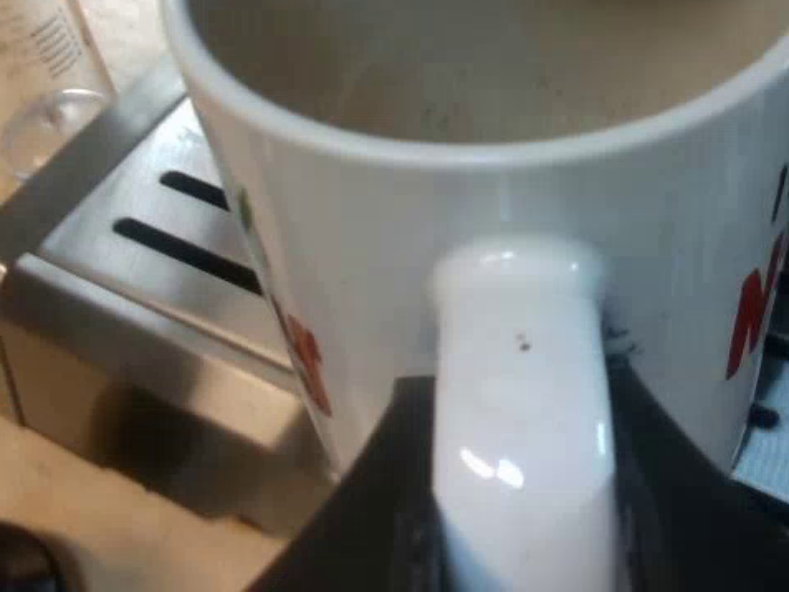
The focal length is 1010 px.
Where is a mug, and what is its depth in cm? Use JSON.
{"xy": [500, 47], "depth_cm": 17.2}
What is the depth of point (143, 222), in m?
0.225
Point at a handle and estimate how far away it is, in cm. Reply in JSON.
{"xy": [520, 394], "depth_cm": 9.1}
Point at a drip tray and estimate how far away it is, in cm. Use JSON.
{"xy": [153, 212], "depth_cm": 22.7}
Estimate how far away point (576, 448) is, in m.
0.088
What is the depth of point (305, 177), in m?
0.105
